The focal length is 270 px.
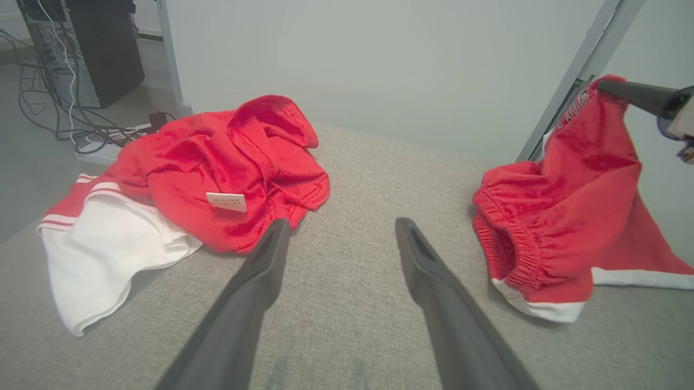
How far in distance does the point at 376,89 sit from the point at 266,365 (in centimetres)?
65.1

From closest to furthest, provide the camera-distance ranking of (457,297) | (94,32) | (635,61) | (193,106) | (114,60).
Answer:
(457,297), (635,61), (193,106), (94,32), (114,60)

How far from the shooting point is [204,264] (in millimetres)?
200

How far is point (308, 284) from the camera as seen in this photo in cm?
19.7

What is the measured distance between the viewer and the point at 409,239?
91 mm

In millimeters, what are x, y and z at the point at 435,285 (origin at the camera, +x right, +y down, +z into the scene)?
(24, 21, 72)

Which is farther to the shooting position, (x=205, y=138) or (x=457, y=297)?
(x=205, y=138)

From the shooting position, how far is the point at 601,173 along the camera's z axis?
249 millimetres

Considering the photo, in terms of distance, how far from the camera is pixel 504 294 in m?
0.206

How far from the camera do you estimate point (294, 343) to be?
0.167 metres

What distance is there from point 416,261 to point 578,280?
0.195 m

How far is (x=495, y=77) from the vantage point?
1.980 feet

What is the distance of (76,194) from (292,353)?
0.248 meters

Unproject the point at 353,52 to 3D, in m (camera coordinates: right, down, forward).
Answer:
(0.014, -0.366, 0.624)

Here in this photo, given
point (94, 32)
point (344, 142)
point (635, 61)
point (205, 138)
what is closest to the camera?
point (205, 138)

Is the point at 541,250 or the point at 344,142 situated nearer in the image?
the point at 541,250

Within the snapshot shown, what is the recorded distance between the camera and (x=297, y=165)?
276 millimetres

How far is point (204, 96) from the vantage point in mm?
746

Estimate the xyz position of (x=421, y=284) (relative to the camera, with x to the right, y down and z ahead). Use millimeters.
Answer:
(22, 23, 78)

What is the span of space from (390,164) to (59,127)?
1.378 meters

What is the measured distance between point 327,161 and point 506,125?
1.809 ft

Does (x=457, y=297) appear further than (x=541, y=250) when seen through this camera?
No

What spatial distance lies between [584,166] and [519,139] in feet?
1.569
